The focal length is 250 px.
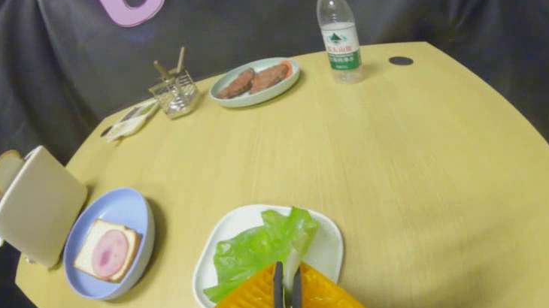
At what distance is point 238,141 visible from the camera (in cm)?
40.9

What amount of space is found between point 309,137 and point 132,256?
31.3 cm

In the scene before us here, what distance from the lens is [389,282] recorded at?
17.5cm

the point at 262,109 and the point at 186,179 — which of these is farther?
the point at 262,109

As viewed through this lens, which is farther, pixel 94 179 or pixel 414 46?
pixel 414 46

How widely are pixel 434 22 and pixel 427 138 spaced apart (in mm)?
617

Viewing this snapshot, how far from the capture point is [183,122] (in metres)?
0.534

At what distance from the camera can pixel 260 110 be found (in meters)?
0.465

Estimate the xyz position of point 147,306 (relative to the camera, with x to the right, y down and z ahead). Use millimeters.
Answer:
(-164, 208, 215)

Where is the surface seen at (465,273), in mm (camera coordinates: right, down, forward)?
(176, 125, 150)

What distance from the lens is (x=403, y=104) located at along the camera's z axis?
1.190 ft

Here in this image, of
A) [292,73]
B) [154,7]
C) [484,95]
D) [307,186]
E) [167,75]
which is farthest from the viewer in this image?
[154,7]

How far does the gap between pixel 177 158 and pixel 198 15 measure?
60.6 cm

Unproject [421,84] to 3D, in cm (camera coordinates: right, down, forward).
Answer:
(27.7, -16.0, 39.6)

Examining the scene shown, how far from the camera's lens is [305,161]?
32.7 centimetres

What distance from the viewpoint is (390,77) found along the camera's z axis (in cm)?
44.1

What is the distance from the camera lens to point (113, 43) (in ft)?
2.369

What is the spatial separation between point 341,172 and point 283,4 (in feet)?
2.190

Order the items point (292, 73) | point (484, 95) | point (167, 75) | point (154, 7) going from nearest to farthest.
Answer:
point (484, 95) < point (167, 75) < point (292, 73) < point (154, 7)

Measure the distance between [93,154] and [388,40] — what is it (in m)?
0.997

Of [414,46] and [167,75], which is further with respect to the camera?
[414,46]

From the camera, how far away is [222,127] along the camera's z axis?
46.1 cm

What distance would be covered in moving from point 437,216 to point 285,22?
75.4 cm
